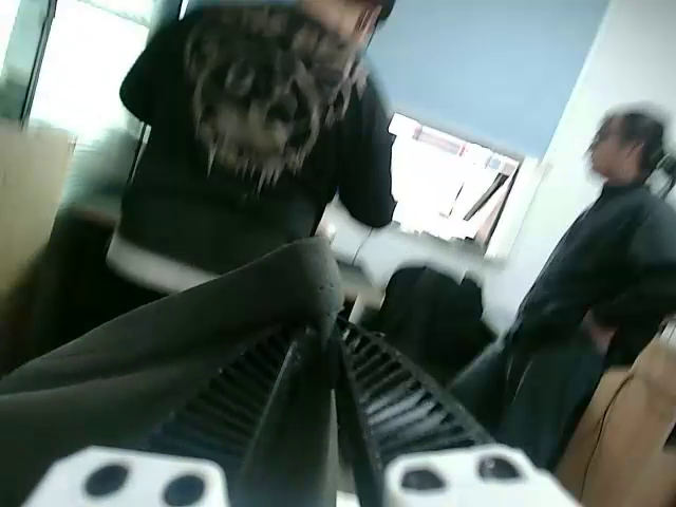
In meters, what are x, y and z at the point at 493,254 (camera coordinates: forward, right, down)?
(2.283, 0.689, 0.001)

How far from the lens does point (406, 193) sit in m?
2.217

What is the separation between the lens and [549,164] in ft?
7.310

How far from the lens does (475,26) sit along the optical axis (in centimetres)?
211.3

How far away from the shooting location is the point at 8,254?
1356mm

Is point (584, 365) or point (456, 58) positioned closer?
point (584, 365)

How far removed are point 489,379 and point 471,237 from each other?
0.875 m

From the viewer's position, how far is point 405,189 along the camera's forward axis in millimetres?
2213

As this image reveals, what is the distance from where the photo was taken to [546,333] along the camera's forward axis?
1.406 meters

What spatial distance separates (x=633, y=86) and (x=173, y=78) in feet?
6.984

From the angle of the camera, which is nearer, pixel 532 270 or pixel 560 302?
pixel 560 302

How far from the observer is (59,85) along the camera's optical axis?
1.555 metres

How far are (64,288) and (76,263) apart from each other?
9.6 cm

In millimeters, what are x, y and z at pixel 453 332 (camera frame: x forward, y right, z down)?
(1905, 415, 313)

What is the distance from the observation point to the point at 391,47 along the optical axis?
6.891 feet

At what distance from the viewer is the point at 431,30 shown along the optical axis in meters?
2.101

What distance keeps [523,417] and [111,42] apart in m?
1.865

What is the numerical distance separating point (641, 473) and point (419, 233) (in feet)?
4.065

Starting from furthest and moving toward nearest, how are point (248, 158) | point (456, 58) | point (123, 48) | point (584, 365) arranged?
point (456, 58) → point (123, 48) → point (584, 365) → point (248, 158)

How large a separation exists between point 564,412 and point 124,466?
60.14 inches

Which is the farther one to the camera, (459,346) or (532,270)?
(532,270)

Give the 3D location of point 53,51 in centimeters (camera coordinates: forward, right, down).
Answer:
(149.1, -92.9, -63.5)

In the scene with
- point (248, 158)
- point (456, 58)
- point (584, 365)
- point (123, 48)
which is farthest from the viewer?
point (456, 58)
